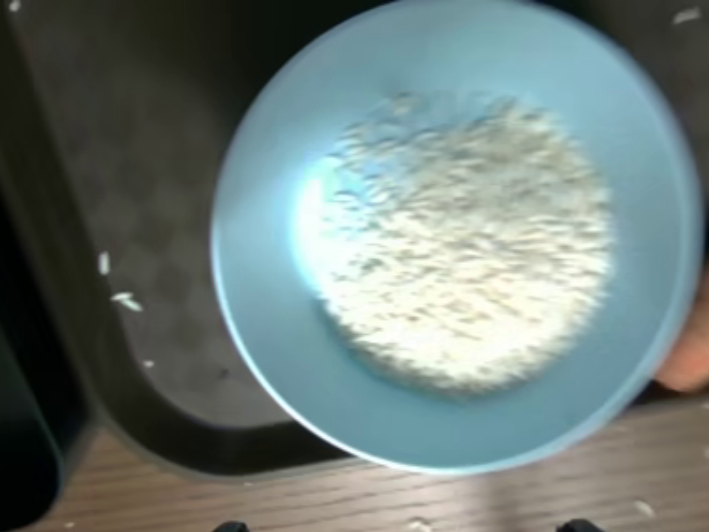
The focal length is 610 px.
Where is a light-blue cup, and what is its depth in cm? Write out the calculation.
Position in the image: (503, 47)
Opposite edges: (212, 236), (700, 236)
Size in the image = 700 - 212 = 488 px
Actual size ≈ 12.2 cm
Depth = focal length * actual size / size in the image = 610 * 12.2 / 488 = 15.2 cm
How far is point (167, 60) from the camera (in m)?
0.181
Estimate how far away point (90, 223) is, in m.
0.197
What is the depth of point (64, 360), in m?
0.193
